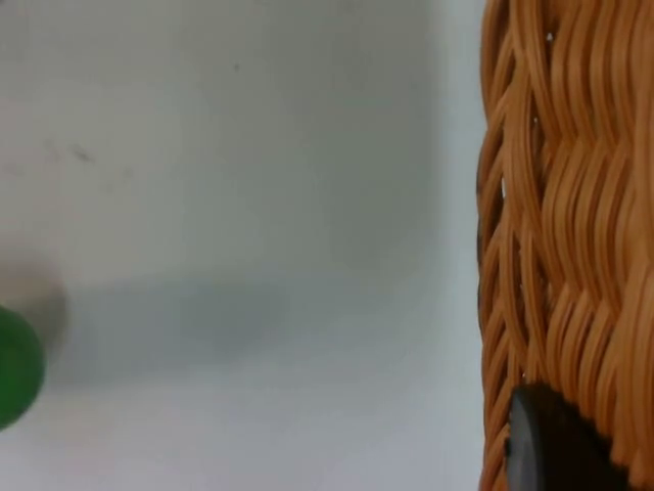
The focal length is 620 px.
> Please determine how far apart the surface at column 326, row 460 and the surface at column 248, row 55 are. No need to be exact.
approx 20cm
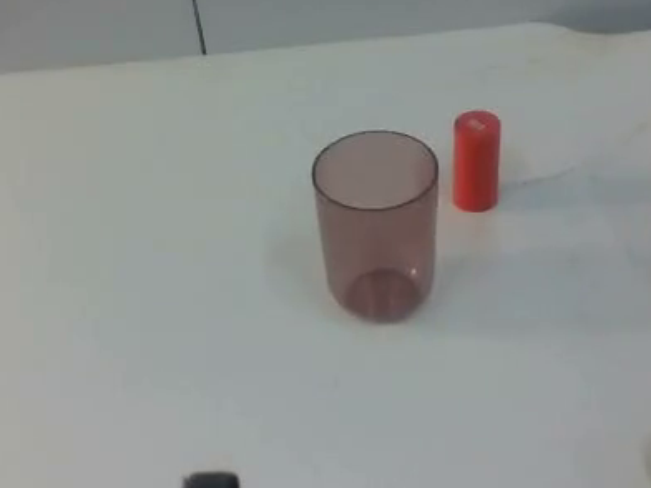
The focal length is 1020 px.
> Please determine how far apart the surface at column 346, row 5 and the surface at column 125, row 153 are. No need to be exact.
approx 22cm
